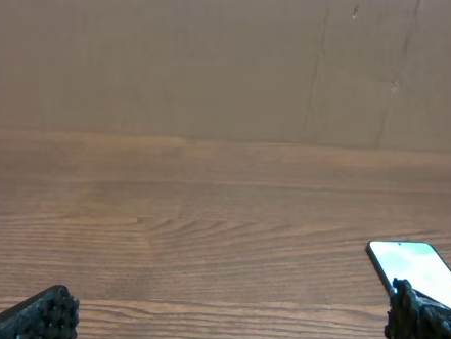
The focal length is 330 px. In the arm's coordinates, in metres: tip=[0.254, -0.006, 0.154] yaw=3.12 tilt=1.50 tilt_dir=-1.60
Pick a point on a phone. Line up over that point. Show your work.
Phone: at (424, 279)
Where the gripper would land: below the picture
Error right in the picture ≈ 0.206 m
Error up in the picture ≈ 0.175 m
Picture right, in the arm's axes = (cos(yaw), sin(yaw)) = (cos(3.12), sin(3.12)) = (-1.000, 0.022)
Picture up, in the arm's axes = (-sin(yaw), cos(yaw)) = (-0.022, -1.000)
Move = error right × picture right + error up × picture up = 0.206 × (-1.000, 0.022) + 0.175 × (-0.022, -1.000) = (-0.210, -0.170) m
New position = tip + move = (0.254, -0.006) + (-0.210, -0.170) = (0.044, -0.176) m
Distance to move = √((-0.210)² + (-0.170)²) = 0.270 m
Lined up to begin with (within 0.02 m)? 0.270 ≥ 0.02, so no
